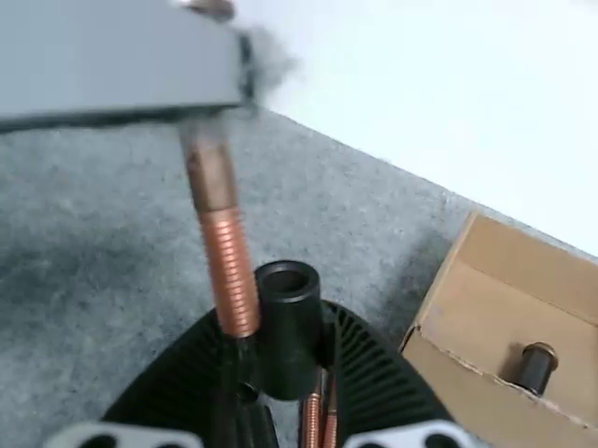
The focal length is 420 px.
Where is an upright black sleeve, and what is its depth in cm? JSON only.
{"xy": [285, 313], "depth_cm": 10.6}
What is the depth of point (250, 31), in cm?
52.2
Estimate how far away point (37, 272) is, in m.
0.262
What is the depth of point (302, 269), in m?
0.117
